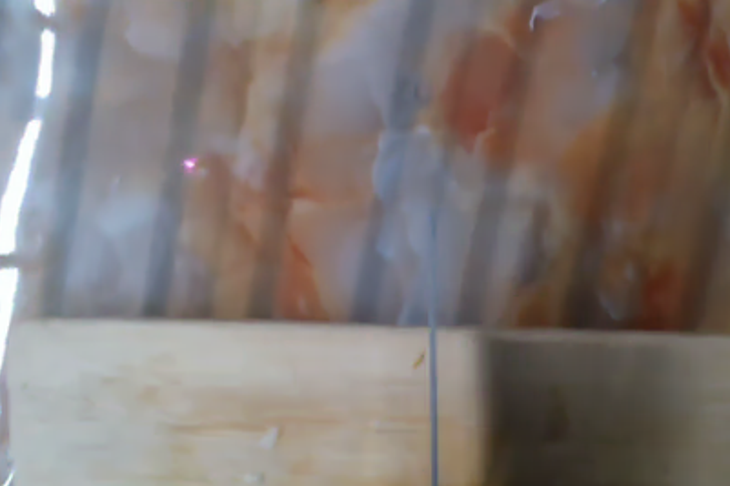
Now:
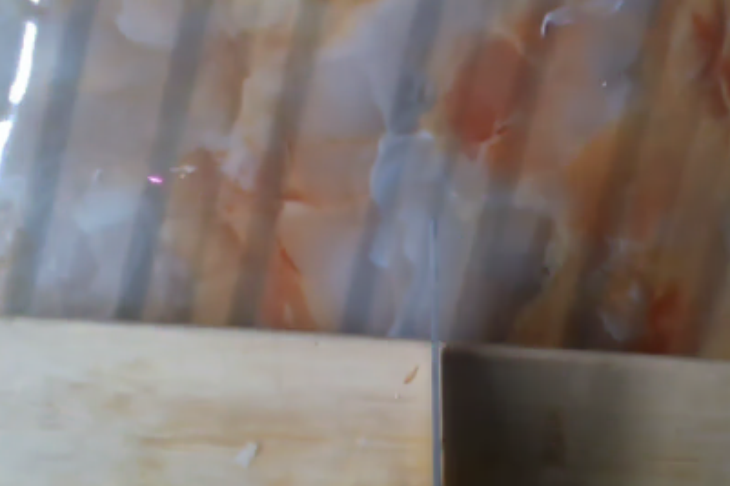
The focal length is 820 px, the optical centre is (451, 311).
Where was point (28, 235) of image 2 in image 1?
[57, 241]
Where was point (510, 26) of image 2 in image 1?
[500, 22]
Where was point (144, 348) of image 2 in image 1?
[167, 348]
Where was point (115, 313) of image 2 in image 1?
[142, 311]
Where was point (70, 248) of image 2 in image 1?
[96, 252]
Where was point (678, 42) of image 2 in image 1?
[664, 28]
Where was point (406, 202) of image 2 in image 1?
[408, 195]
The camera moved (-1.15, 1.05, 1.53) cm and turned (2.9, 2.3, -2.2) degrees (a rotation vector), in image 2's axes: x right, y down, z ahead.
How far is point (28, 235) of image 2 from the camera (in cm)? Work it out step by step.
Same point in image 1: (57, 241)
Lens distortion: small
Without the rotation = (57, 241) rotated by (-2.9, -2.3, 2.2) degrees = (19, 266)
Parallax in y = 266 - 235 = 31 px
Pixels from centre = 266 - 311 = -45 px
Depth = (focal length * move down - pixels from centre * move ahead) / parallax = (820 * 1.05 - (-45) * 1.53) / 31 = (861 - (-68.85)) / 31 = 929.85 / 31 = 30.0 cm
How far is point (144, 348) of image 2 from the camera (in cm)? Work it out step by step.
Same point in image 1: (167, 348)
Lens distortion: small
Without the rotation = (167, 348) rotated by (-2.9, -2.3, 2.2) degrees = (127, 379)
Parallax in y = 379 - 348 = 31 px
Pixels from centre = 379 - 311 = 68 px
Depth = (focal length * move down - pixels from centre * move ahead) / parallax = (820 * 1.05 - 68 * 1.53) / 31 = (861 - 104.04) / 31 = 756.96 / 31 = 24.4 cm
